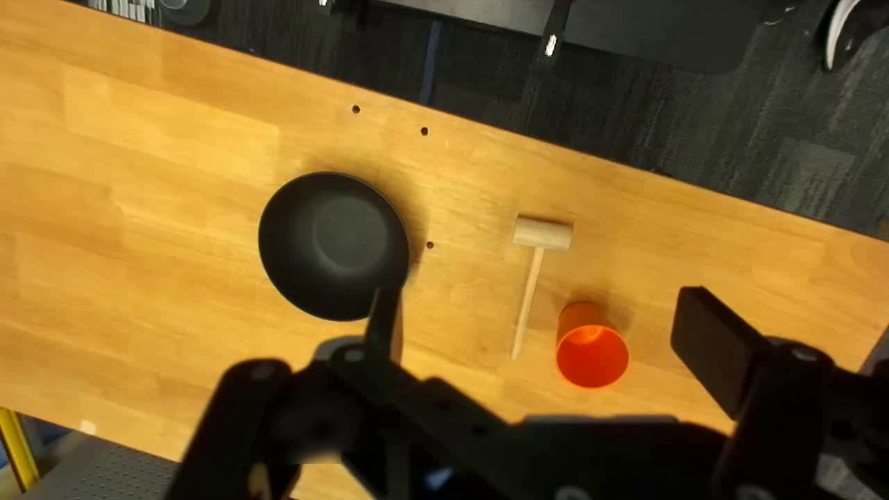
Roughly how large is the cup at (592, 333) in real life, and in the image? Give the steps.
True size ≈ 9.6 cm
Opposite edges: (592, 303), (592, 388)
Size in the image = 388 − 303 = 85 px
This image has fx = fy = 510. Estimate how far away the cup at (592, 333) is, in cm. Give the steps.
Depth = focal length × true size ÷ size in the image = 510 × 9.6 ÷ 85 = 57.6 cm
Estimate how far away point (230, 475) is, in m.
0.080
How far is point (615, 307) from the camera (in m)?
0.603
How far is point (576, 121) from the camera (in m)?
1.401
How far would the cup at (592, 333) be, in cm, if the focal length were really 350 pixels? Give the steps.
Depth = focal length × true size ÷ size in the image = 350 × 9.6 ÷ 85 = 39.5 cm
